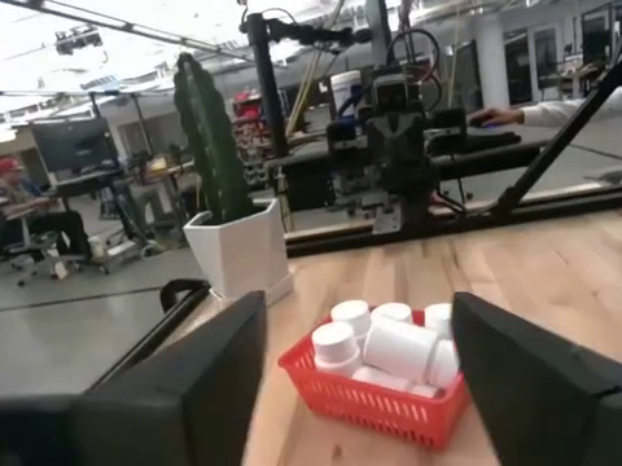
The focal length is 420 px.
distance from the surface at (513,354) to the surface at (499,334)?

0.5 centimetres.

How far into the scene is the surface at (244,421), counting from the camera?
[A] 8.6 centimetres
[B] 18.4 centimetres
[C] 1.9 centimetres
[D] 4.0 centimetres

A

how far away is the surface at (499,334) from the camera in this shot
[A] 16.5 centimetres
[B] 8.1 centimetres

B

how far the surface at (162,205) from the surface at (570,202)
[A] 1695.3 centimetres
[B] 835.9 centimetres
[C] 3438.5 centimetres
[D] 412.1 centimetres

D

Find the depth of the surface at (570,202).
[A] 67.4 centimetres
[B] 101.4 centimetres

A

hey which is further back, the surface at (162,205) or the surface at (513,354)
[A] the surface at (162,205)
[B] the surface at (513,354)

A

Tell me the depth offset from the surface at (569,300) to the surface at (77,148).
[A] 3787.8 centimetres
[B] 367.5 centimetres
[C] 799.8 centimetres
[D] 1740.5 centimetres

B

